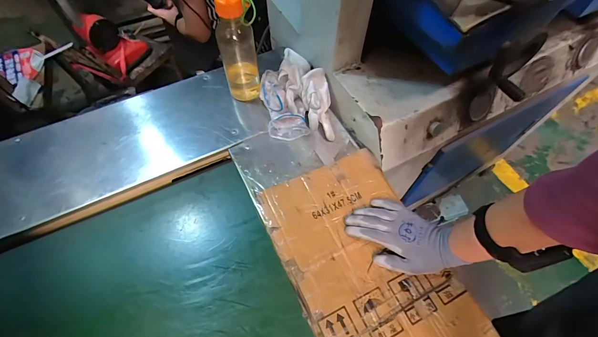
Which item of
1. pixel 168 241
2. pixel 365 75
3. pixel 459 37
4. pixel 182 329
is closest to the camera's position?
pixel 459 37

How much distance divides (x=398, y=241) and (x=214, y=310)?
32.3cm

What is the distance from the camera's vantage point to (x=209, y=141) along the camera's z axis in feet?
2.056

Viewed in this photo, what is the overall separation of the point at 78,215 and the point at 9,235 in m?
0.110

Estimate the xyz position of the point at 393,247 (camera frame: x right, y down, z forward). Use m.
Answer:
(0.153, 0.127, 0.479)

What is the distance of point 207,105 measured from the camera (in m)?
0.669

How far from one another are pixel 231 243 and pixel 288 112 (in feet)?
0.933

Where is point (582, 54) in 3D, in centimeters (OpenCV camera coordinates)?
(68.0, -27.3, 70.9)

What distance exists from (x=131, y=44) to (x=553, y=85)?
5.393 ft

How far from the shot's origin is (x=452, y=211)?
1183 mm

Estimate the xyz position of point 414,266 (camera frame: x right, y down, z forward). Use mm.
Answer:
(180, 152, 462)

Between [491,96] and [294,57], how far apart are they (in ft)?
1.393

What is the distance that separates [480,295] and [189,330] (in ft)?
3.719

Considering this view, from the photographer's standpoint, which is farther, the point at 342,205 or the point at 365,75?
the point at 365,75

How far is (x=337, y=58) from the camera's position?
0.600m

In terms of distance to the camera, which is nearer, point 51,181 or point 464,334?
point 464,334

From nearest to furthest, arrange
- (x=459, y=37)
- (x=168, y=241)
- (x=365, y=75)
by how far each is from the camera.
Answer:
(x=459, y=37) < (x=168, y=241) < (x=365, y=75)

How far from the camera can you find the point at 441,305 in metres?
0.462

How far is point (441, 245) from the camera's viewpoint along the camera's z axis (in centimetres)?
46.1

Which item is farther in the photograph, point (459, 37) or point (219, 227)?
point (219, 227)

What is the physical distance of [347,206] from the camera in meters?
0.540

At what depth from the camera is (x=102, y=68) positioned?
1.279m

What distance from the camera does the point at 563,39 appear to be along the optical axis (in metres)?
0.679
